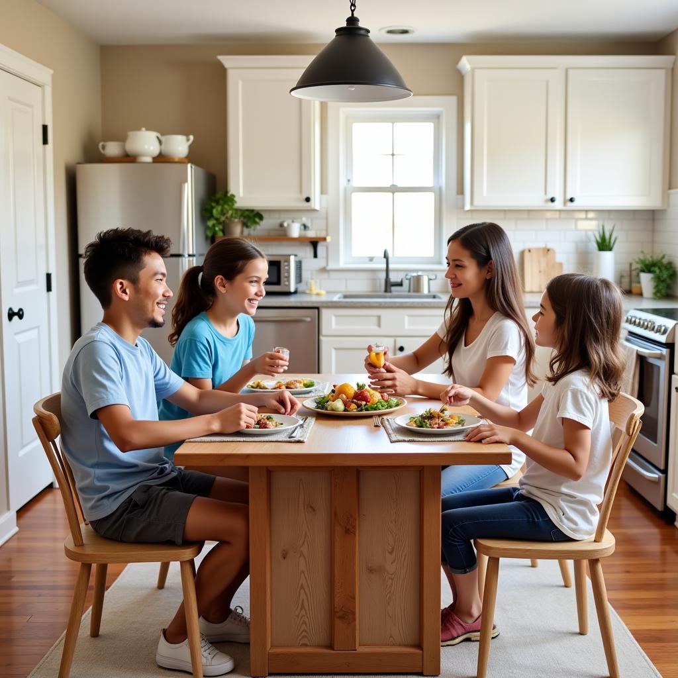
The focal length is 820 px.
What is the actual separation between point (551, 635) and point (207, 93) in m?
4.02

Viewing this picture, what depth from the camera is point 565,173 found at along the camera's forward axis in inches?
196

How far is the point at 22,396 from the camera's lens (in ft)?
12.5

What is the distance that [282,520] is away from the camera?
226 centimetres

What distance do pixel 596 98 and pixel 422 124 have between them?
1.12 metres

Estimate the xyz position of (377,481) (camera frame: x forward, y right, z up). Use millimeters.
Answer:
(2244, 106, -392)

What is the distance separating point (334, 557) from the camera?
2256 mm

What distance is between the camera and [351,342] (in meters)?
4.85

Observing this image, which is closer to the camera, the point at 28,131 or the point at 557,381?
the point at 557,381

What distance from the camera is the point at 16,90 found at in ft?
12.4

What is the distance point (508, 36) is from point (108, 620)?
406cm

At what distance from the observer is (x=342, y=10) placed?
443 centimetres

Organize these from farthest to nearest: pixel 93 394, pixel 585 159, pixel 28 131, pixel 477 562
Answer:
pixel 585 159 → pixel 28 131 → pixel 477 562 → pixel 93 394

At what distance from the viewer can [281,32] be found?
4.94 meters

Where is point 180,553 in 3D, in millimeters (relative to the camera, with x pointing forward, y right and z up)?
(2102, -408, -552)

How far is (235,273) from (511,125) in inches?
108

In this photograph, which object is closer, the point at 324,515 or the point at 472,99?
the point at 324,515

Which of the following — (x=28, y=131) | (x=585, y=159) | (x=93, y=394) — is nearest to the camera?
(x=93, y=394)

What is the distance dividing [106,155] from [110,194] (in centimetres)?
40

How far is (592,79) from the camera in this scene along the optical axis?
4910mm

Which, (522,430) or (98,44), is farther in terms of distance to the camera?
(98,44)

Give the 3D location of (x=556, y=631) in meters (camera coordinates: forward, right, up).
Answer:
(2.60, 0.69, -0.93)

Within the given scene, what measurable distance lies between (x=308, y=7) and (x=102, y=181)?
1510mm
